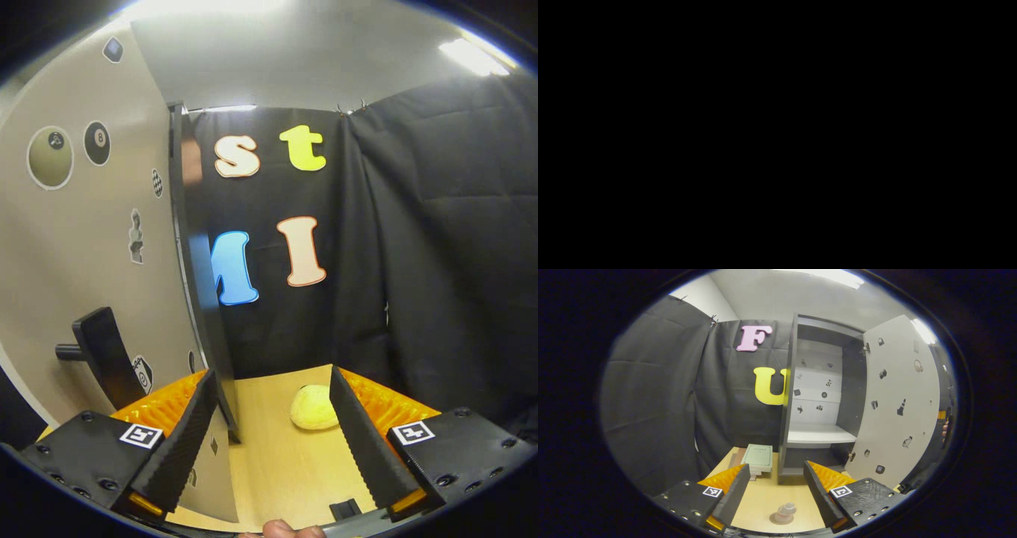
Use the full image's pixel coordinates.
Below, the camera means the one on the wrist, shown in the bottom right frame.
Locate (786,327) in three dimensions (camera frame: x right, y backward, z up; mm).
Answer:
(85, -874, 808)

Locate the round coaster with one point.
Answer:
(779, 518)

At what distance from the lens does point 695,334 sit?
674 mm

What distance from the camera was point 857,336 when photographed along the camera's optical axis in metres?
0.41

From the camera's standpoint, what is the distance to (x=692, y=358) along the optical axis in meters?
0.73

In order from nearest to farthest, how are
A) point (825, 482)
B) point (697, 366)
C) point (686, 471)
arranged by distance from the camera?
point (825, 482) < point (686, 471) < point (697, 366)

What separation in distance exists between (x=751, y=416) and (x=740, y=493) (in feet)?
2.66

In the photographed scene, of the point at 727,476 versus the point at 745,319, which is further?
the point at 745,319

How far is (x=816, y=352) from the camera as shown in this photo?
69.5cm

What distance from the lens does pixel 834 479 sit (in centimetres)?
8.7

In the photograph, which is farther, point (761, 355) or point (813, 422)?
point (761, 355)

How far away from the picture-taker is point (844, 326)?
401 millimetres

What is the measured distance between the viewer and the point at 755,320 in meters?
0.86

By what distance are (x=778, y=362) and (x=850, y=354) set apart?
21.69 inches

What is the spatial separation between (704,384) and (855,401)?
107.5 centimetres

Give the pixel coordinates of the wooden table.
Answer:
(766, 498)

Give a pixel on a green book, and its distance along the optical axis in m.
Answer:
(757, 454), 0.666 m

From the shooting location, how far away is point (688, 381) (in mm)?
735

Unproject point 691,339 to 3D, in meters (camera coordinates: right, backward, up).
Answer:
(-0.716, -0.651, 0.629)

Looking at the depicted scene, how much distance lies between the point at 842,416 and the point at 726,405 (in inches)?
32.93

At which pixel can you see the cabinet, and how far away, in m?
(816, 395), 0.730 m
